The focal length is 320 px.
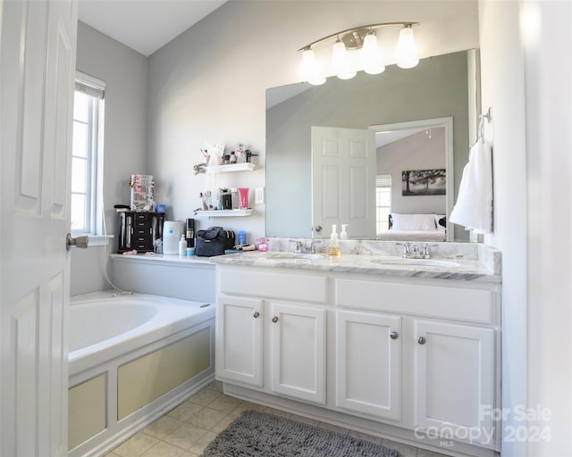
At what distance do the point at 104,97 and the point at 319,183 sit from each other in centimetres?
190

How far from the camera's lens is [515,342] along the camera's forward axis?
1.08m

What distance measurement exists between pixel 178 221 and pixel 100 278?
2.49 ft

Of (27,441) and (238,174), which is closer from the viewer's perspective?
(27,441)

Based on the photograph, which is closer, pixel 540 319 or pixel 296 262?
pixel 540 319

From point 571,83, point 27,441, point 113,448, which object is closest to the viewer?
point 571,83

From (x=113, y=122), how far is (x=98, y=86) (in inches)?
11.2

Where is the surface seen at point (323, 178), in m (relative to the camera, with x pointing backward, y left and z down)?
(-2.26, -0.26, -0.34)

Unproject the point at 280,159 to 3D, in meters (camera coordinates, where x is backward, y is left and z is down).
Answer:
(-2.41, 0.04, -0.51)

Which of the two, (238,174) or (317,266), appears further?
(238,174)

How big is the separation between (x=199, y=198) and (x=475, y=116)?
6.73ft

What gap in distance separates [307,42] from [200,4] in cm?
98

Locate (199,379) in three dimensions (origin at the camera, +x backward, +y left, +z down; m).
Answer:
(-2.08, 0.55, 0.97)

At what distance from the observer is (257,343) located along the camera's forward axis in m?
1.80

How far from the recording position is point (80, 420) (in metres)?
1.42

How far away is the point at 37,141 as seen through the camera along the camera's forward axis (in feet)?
2.33

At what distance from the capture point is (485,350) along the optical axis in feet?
4.37

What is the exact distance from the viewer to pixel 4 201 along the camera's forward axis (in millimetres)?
539

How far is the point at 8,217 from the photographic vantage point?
554 mm

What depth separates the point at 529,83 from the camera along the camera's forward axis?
84cm

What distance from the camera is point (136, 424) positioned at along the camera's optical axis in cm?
165

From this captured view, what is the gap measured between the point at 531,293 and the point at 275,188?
5.89ft

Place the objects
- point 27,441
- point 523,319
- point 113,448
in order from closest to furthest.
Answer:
point 27,441, point 523,319, point 113,448
